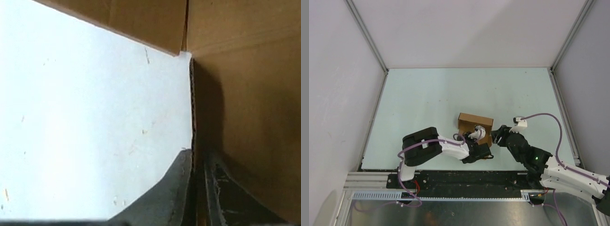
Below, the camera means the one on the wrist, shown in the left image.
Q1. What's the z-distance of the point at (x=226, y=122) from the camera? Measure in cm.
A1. Depth: 14.2 centimeters.

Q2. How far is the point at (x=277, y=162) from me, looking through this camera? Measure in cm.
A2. About 12.3 centimeters.

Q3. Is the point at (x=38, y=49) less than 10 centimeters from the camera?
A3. No.

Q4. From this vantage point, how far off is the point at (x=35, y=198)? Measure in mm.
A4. The point at (x=35, y=198) sits about 275 millimeters away.

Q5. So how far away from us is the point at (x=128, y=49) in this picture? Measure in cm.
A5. Depth: 20.3 centimeters.

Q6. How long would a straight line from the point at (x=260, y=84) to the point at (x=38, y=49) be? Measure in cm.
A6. Roughly 20.7 centimeters.

